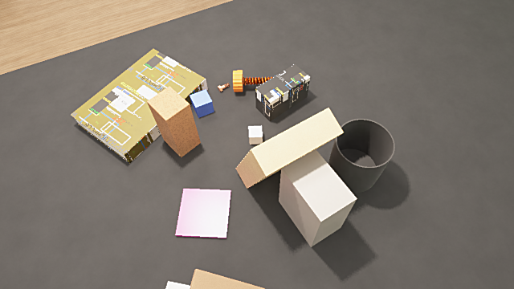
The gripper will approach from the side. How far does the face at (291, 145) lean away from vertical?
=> About 68 degrees
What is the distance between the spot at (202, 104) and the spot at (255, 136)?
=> About 13.5 centimeters
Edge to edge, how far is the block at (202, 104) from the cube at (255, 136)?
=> About 9.8 centimeters
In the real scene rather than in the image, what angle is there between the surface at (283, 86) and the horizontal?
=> About 0 degrees
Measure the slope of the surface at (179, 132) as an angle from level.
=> About 90 degrees
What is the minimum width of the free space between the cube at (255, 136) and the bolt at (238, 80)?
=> About 10.3 centimeters
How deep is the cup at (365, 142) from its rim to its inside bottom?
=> About 9.8 centimeters
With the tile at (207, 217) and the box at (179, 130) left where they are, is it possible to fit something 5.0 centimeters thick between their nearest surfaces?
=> Yes
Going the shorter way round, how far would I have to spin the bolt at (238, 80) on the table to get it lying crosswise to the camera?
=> About 0 degrees
